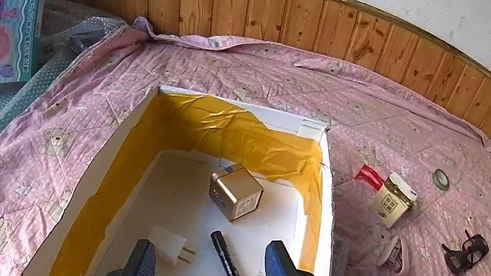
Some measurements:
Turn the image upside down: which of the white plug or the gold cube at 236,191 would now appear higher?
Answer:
The white plug
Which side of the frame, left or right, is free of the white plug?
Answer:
Right
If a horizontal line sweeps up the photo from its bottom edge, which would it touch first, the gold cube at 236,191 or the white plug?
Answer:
The white plug
